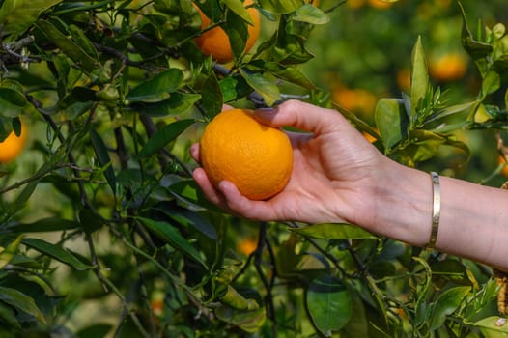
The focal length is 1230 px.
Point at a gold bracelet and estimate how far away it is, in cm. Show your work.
Position in the image: (435, 209)
Edges: (433, 248), (437, 173)
Size in the image = √((437 − 433)² + (248 − 173)²) = 75 px
True size ≈ 5.9 cm
Depth = focal length × true size / size in the image = 1230 × 5.9 / 75 = 96.8 cm
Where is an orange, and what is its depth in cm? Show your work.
Position in the image: (246, 154)
Edges: (206, 126), (287, 182)
Size in the image = √((287 − 206)² + (182 − 126)²) = 98 px
True size ≈ 7.1 cm
Depth = focal length × true size / size in the image = 1230 × 7.1 / 98 = 89.1 cm
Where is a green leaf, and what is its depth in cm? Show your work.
Position in the image: (418, 78)
Edges: (413, 122), (420, 37)
Size in the image = √((420 − 413)² + (122 − 37)²) = 85 px
True size ≈ 6.5 cm
Depth = focal length × true size / size in the image = 1230 × 6.5 / 85 = 94.1 cm
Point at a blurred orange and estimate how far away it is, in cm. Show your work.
Position in the image: (355, 99)
Edges: (332, 94), (375, 104)
Size in the image = √((375 − 332)² + (104 − 94)²) = 44 px
True size ≈ 7.3 cm
Depth = focal length × true size / size in the image = 1230 × 7.3 / 44 = 204.1 cm
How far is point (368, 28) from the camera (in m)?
2.06
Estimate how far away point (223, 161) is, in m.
0.88
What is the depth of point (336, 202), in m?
0.95
